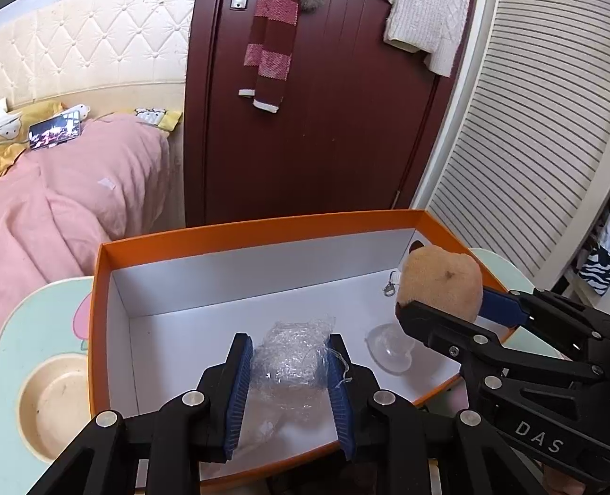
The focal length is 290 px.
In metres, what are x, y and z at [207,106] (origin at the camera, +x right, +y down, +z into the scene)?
(-0.267, -0.403, 0.721)

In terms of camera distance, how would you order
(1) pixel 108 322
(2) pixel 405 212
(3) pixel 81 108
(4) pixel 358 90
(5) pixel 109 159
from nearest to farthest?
(1) pixel 108 322 < (2) pixel 405 212 < (5) pixel 109 159 < (3) pixel 81 108 < (4) pixel 358 90

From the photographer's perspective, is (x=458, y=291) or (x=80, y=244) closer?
(x=458, y=291)

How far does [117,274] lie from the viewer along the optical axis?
145mm

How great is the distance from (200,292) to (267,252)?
0.052m

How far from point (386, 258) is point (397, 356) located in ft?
0.294

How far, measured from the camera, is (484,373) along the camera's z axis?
8.8 centimetres

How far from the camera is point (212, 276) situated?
17.9 cm

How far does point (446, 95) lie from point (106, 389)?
1.037 meters

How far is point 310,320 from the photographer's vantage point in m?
0.202

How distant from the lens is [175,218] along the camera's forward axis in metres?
0.913

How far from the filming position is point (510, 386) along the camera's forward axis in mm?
72

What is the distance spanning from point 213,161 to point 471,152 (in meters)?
0.793

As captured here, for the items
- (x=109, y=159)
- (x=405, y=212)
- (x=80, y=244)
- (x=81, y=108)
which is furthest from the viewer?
(x=81, y=108)

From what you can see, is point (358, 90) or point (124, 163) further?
point (358, 90)

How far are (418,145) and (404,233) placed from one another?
2.589 ft

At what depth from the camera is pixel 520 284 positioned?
1.001ft

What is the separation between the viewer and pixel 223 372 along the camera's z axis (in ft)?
0.280

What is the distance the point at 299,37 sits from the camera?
64.0 cm

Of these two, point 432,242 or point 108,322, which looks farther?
point 432,242

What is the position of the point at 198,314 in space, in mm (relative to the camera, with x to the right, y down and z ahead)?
(-73, 45, 187)

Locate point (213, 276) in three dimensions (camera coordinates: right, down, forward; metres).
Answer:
(-0.058, 0.018, 0.179)

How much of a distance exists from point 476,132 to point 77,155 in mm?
1037
